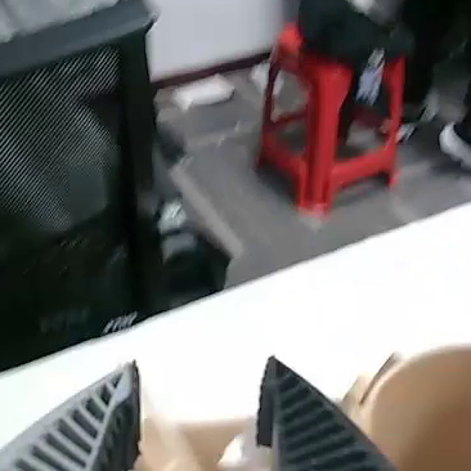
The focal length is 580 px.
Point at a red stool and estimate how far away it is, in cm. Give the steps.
Position in the image: (319, 173)
Endpoints: (321, 211), (338, 63)
Apparent span = √((338 - 321)² + (211 - 63)²) = 149 px
True span ≈ 37.7 cm
Distance = focal length · true span / apparent span = 580 · 37.7 / 149 = 146.8 cm
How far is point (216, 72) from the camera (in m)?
2.09
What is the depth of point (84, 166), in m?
0.56
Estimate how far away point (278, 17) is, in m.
2.04
